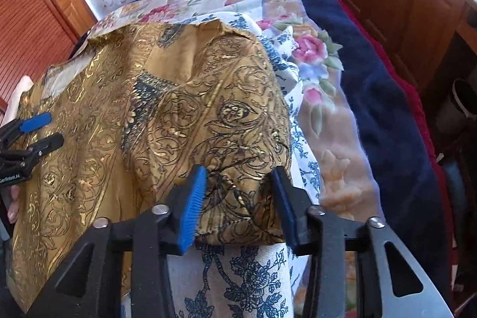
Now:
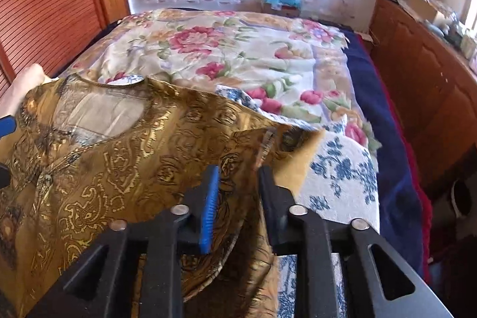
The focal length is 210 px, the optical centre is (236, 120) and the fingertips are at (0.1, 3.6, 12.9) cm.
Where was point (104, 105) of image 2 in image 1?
[69, 71]
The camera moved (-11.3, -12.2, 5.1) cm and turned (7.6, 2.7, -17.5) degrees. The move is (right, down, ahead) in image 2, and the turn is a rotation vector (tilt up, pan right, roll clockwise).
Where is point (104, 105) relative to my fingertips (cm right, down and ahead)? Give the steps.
Same point in image 1: (69, 71)
Lens distortion: too large to triangulate
Estimated depth ≈ 24.5 cm
Right of the camera ≈ -18.1 cm
Down from the camera ≈ -2.0 cm
Offset = (right, down, depth) - fingertips = (-18.1, -2.0, 24.5) - (0.1, 3.6, 12.9) = (-18.2, -5.6, 11.6) cm
If I closed now, would that point be between the fingertips? no
